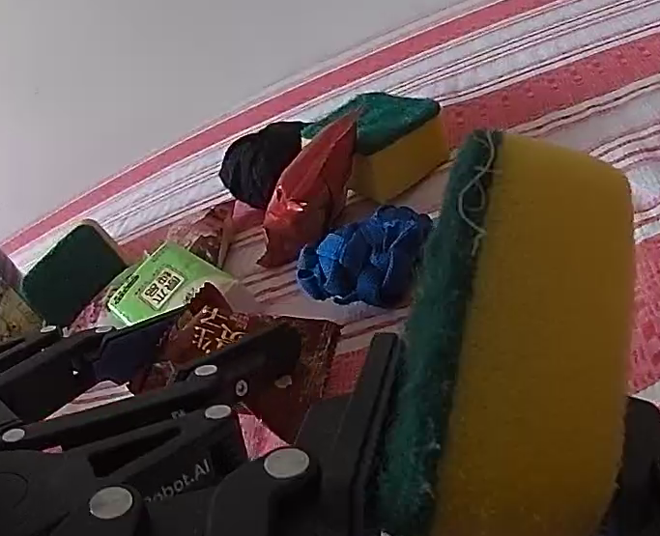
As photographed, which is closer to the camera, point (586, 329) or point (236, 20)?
point (586, 329)

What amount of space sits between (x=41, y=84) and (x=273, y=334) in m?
0.530

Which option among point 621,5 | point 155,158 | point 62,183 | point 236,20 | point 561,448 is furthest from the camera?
point 62,183

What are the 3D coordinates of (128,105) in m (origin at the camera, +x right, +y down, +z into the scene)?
(-0.216, -0.158, 0.581)

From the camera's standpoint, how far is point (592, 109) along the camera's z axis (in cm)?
23.9

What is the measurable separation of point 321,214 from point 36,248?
1.525 feet

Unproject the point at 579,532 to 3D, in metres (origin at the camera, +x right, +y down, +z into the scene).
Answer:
(0.031, 0.037, 0.070)

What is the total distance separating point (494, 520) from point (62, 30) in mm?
612

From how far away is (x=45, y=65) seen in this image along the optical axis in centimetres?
56.1

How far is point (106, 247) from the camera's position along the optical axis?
0.325 m

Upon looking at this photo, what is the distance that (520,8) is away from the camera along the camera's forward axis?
381 millimetres

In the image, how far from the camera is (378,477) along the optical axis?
8.1 centimetres

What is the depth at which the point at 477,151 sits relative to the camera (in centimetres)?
8.7

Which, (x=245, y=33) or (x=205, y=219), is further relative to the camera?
(x=245, y=33)

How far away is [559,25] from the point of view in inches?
12.80

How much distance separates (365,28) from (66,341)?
40.3 centimetres

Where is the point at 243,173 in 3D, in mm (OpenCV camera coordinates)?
(-47, -49, 315)

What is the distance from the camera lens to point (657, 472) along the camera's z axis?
71 mm

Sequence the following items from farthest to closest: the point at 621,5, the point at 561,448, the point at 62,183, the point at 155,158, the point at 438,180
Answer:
the point at 62,183
the point at 155,158
the point at 621,5
the point at 438,180
the point at 561,448

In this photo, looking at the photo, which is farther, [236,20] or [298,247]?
[236,20]

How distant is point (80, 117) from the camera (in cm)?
59.7

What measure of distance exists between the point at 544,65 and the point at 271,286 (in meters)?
0.185

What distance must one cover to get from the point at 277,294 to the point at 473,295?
191mm
